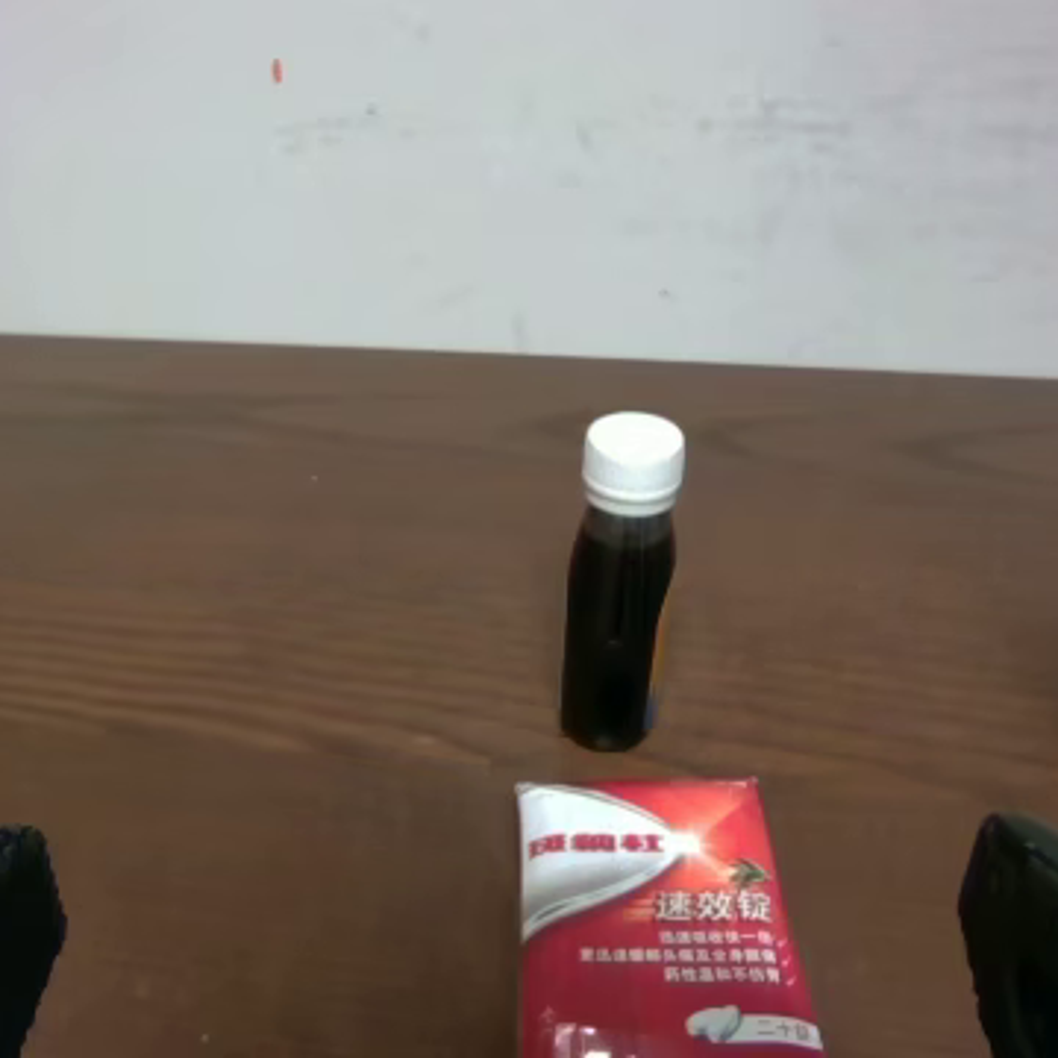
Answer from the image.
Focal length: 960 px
If you measured from the camera, would the red packet or the white cap be closer?
Answer:
The red packet
Quick check: width of the white cap? Roughly is fine. Don't use digits.
Answer:
Three centimetres
